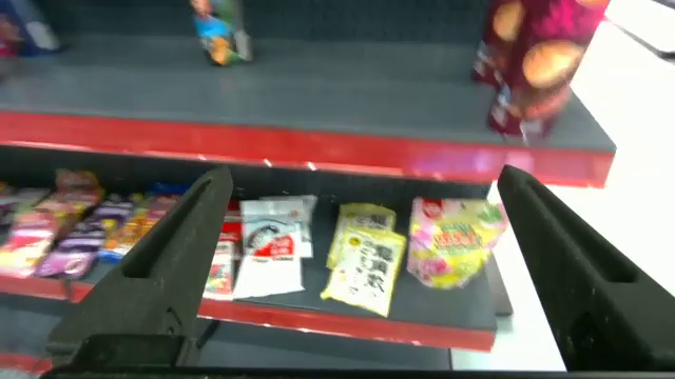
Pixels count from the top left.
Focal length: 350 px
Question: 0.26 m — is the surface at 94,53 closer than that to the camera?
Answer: Nope

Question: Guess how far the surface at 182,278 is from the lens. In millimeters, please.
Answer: 88 mm

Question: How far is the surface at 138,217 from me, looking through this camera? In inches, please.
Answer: 32.3 in

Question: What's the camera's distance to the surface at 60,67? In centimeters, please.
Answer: 52.6 cm

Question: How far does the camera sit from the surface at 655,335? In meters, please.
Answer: 0.065 m

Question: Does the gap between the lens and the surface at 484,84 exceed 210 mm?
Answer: Yep

